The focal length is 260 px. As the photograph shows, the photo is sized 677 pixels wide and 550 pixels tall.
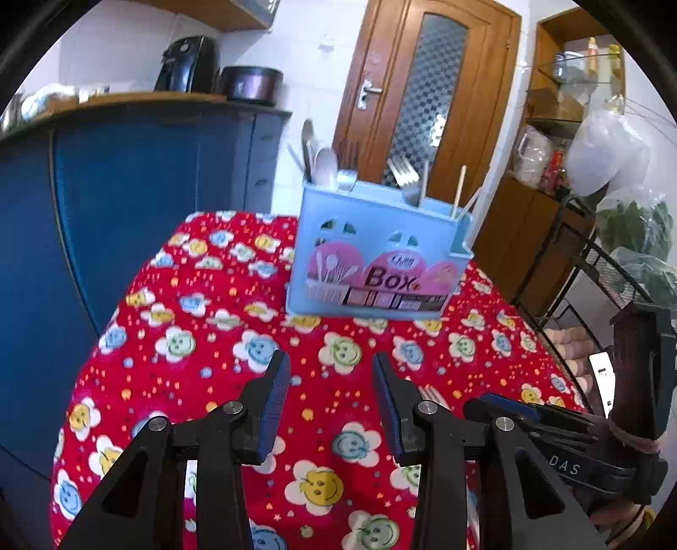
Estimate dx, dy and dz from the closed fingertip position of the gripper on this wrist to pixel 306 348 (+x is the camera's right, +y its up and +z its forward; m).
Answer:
(-0.024, -0.017, 0.098)

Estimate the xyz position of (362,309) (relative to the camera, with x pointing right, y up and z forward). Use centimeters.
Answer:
(3.1, -2.0, 27.6)

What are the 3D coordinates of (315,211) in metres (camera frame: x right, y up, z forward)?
(-0.016, 0.067, 0.215)

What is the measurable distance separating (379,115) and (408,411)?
1.444m

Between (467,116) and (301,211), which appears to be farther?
(467,116)

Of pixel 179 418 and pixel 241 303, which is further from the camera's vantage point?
pixel 241 303

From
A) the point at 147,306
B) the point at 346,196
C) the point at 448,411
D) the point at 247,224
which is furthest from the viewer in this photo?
the point at 247,224

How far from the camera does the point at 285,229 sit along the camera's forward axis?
16.99 inches

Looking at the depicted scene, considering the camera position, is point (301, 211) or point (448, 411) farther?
point (301, 211)

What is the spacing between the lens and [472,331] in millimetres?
293

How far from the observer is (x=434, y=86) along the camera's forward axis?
3.245 ft

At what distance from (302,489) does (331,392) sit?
8.7cm

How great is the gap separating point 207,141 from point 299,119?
2.509 feet

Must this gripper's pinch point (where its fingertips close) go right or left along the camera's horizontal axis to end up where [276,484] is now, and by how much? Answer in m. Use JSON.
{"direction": "left", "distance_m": 0.037}

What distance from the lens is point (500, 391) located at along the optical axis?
23.0cm

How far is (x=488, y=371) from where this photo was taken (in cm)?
25.3

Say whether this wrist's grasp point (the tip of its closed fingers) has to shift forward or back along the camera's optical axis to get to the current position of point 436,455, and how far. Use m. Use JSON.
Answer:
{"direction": "back", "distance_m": 0.074}

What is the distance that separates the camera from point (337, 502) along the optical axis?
0.131 metres

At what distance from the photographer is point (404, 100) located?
106.6cm

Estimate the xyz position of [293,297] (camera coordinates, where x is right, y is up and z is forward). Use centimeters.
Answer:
(-4.3, -0.7, 27.4)

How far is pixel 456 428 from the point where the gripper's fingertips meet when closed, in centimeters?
7.6

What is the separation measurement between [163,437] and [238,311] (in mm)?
213

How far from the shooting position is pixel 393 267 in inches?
9.55

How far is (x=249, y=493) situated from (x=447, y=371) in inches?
8.63

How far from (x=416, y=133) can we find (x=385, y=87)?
305 millimetres

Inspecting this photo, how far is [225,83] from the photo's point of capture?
0.833 m

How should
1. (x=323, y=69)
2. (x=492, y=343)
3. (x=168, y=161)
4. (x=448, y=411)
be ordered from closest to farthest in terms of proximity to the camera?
(x=448, y=411) → (x=492, y=343) → (x=168, y=161) → (x=323, y=69)
